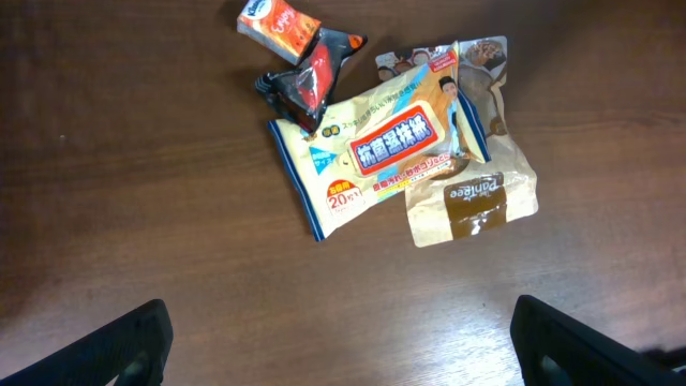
the packet located at x=384, y=145 lateral offset from jaws: right 4.2 cm
the packet located at x=384, y=145 approach depth from fingertips: 27.2 cm
